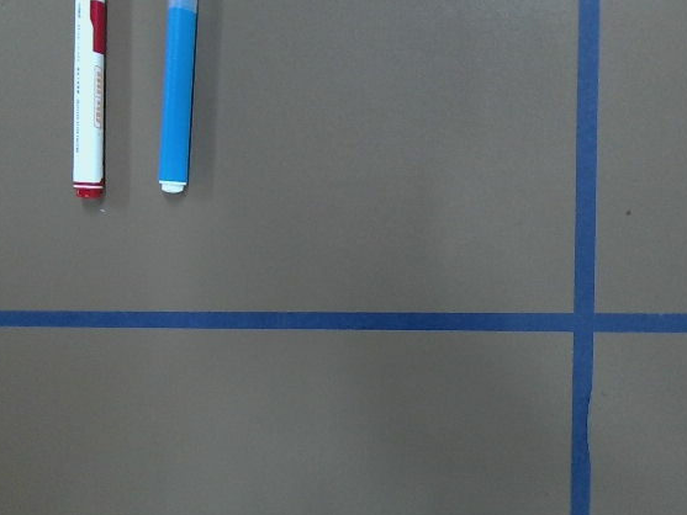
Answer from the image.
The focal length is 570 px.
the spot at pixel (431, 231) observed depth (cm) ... 31
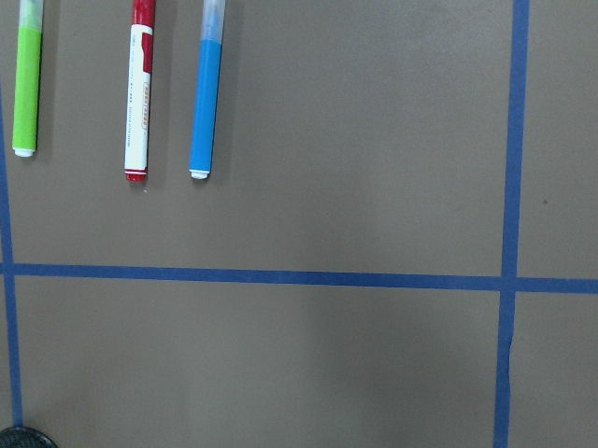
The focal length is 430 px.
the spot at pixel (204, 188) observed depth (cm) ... 33
